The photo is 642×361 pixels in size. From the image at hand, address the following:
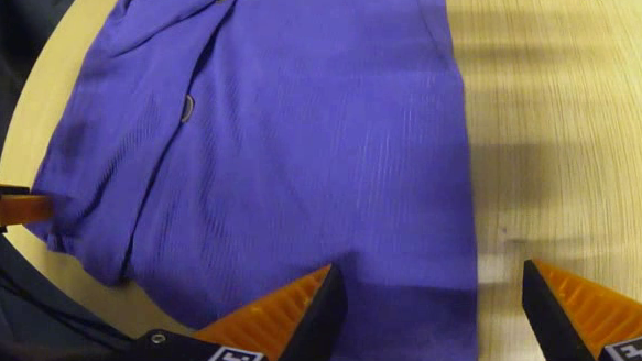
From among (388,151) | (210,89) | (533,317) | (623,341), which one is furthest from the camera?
(210,89)

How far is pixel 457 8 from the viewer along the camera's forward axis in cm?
19.8

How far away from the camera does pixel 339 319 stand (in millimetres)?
146

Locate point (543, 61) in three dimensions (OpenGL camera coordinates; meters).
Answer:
(0.128, 0.078, -0.165)

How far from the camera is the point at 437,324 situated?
5.93 inches

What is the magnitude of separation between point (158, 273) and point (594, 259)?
25.1 centimetres

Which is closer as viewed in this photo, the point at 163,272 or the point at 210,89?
the point at 163,272

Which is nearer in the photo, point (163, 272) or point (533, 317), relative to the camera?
point (533, 317)

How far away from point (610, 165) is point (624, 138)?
2.2cm

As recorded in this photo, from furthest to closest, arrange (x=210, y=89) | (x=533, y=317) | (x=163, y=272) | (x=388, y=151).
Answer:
(x=210, y=89) → (x=163, y=272) → (x=388, y=151) → (x=533, y=317)

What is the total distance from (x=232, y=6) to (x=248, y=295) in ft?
0.81

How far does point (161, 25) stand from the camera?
0.29m

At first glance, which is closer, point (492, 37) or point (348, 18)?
point (492, 37)

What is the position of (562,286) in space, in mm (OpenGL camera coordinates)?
(85, -50, -105)

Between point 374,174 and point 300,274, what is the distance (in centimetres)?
7.1

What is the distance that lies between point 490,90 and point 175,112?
212 millimetres

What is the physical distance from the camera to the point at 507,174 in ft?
0.52

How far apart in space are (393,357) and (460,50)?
200 millimetres

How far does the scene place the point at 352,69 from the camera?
203mm

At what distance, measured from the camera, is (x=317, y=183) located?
0.626ft

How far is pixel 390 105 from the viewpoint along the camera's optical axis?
7.38 inches

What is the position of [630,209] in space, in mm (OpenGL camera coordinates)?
(152, -24, -128)

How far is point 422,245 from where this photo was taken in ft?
0.54
